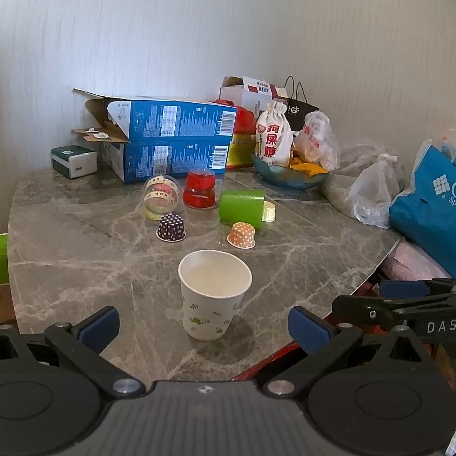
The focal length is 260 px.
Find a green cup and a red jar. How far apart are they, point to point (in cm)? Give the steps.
Green cup: at (242, 209), depth ≈ 46.4 cm
Red jar: at (200, 189), depth ≈ 51.4 cm
Offset across the image ≈ 8.9 cm
Depth offset = 51.4 − 46.4 = 5.0 cm
Total distance = √(offset across the image² + depth offset²) = √(8.9² + 5.0²) = 10.2 cm
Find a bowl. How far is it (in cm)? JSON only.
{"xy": [291, 175], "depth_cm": 65.0}
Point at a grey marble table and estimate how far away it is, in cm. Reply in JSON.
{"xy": [80, 246], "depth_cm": 38.7}
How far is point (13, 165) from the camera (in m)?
0.598
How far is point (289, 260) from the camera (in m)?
0.423
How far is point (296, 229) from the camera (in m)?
0.519
